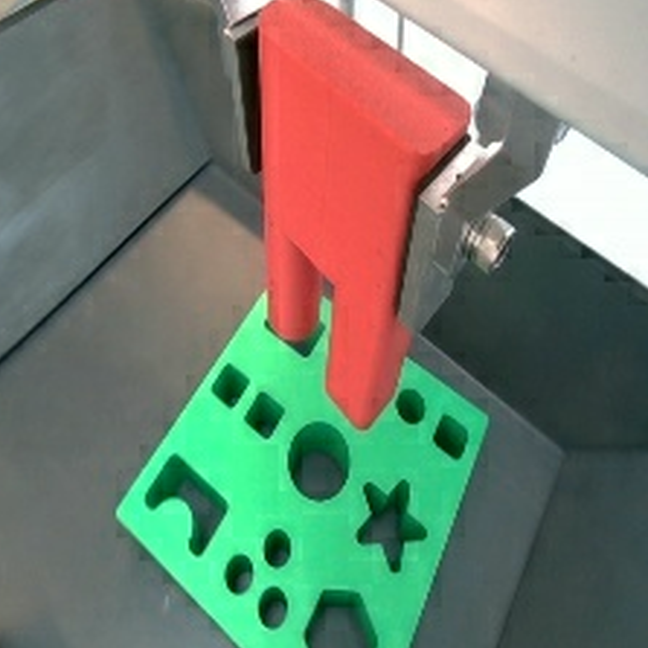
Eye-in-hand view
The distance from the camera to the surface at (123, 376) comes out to forty-seven centimetres.
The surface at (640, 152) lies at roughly six centimetres from the camera.
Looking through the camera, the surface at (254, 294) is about fifty-one centimetres away.
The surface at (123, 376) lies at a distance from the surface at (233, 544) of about twenty centimetres.
